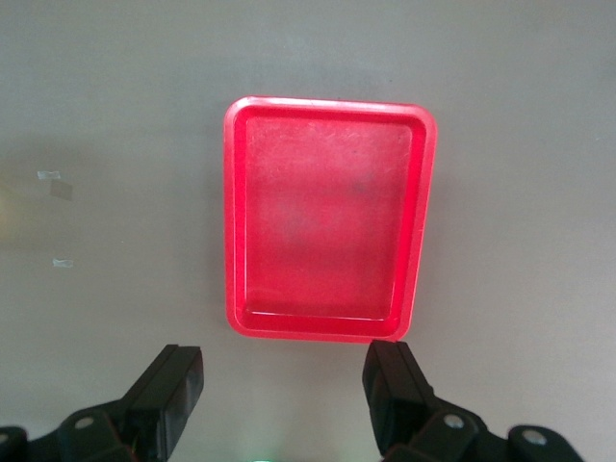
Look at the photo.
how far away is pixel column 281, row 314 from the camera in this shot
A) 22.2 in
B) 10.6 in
A
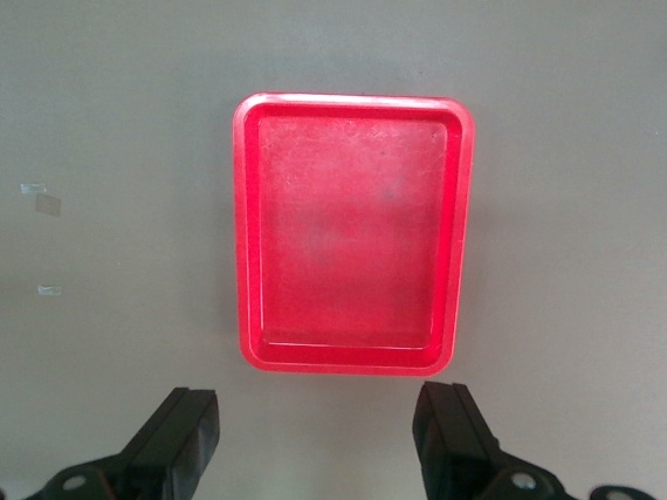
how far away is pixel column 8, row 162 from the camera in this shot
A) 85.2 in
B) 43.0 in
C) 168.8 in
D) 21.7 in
D
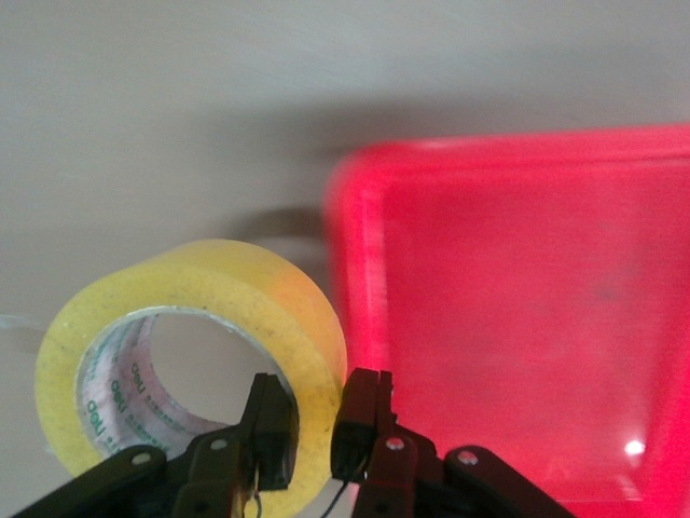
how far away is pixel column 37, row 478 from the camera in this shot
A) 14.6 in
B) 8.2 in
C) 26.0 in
A
